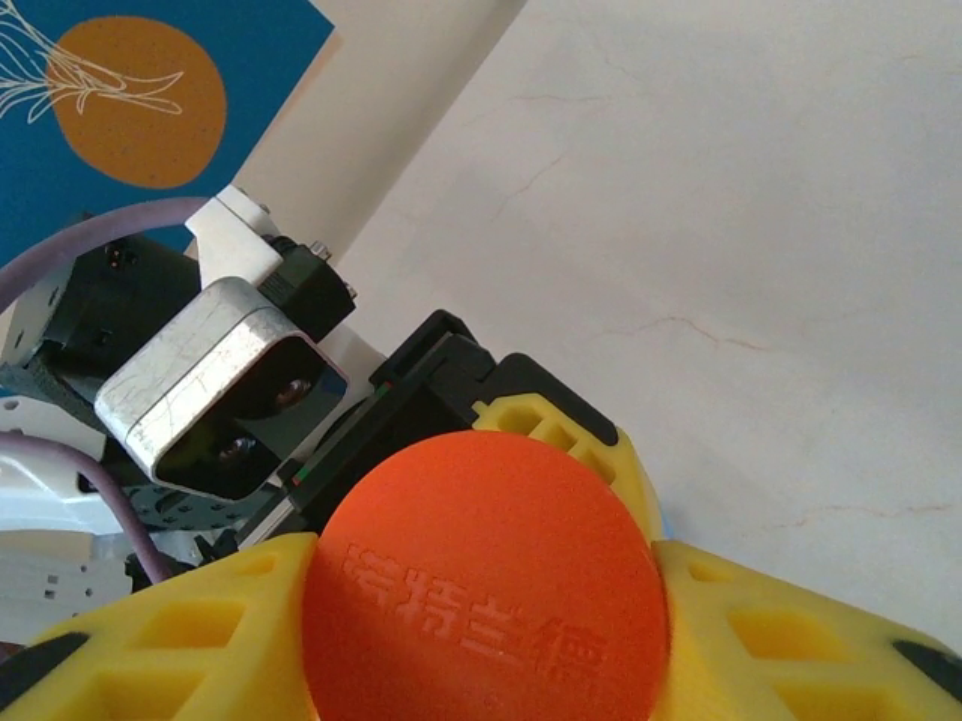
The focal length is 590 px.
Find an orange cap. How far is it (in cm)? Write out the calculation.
Pixel: (486, 582)
Endpoints: (308, 576), (659, 576)
Apparent span = 659 - 308 = 351 px
True span ≈ 4.4 cm
Distance = focal length · true span / apparent span = 590 · 4.4 / 351 = 7.4 cm
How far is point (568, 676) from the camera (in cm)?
6.9
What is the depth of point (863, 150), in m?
0.383
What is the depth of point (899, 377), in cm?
32.7
